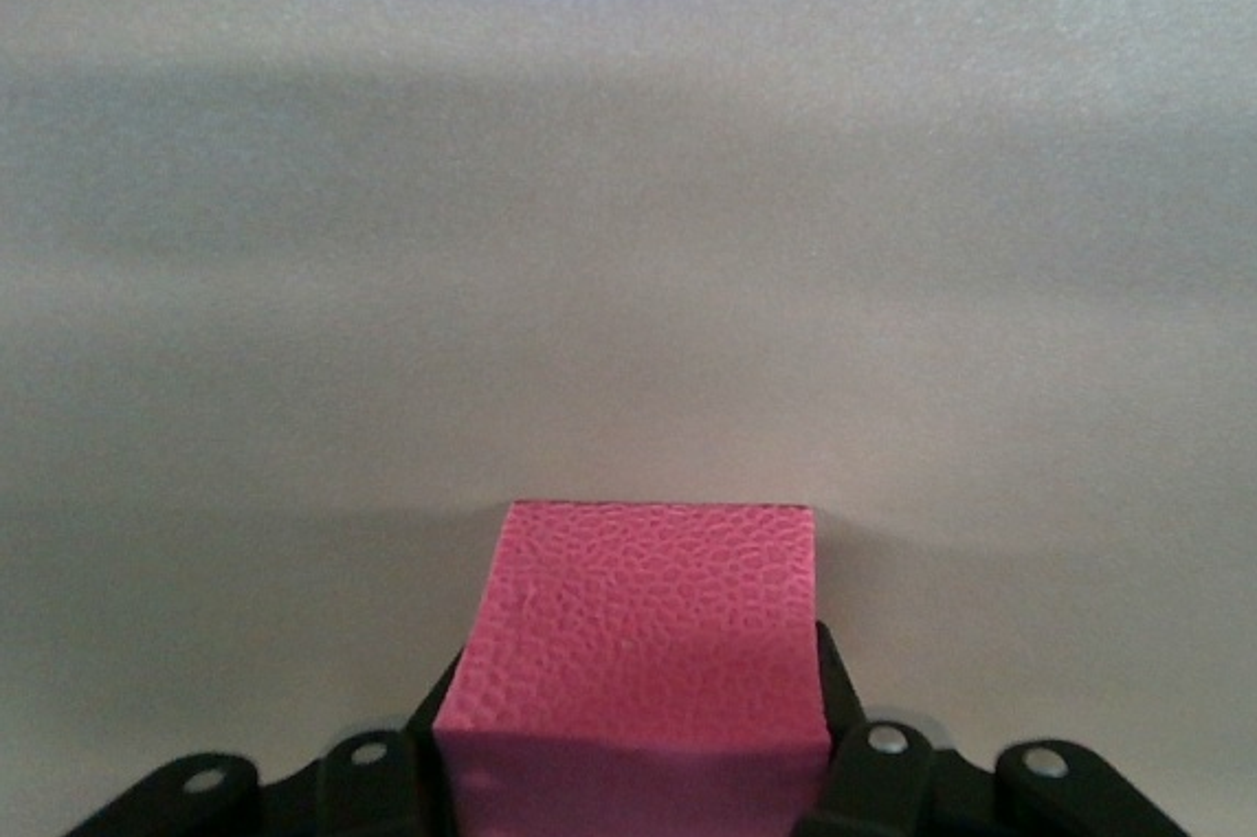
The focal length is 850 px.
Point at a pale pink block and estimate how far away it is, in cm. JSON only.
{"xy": [631, 719], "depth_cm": 11.4}
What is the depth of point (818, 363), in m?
0.153
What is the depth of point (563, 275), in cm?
14.9
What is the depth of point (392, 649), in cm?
17.8
